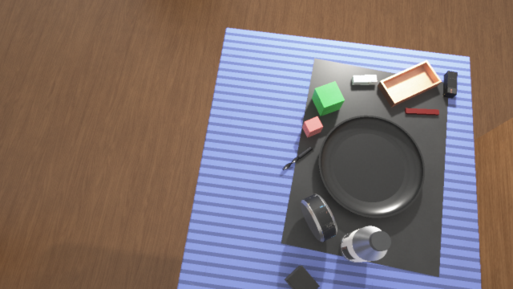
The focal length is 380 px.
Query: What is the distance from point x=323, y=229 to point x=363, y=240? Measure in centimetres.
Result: 8
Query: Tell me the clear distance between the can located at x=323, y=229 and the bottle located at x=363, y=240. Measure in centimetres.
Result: 2
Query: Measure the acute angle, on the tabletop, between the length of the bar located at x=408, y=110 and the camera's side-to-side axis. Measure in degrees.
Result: 2
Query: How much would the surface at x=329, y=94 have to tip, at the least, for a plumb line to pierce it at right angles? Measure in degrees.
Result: 0
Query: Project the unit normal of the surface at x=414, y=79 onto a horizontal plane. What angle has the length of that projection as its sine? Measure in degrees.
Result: 0
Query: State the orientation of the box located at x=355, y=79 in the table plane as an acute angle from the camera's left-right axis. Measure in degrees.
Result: 2
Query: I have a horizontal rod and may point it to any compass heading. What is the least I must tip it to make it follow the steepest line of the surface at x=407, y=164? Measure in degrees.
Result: 15
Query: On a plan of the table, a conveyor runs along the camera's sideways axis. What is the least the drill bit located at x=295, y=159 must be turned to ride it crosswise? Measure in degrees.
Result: 50
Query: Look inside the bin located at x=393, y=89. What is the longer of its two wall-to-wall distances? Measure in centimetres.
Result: 11
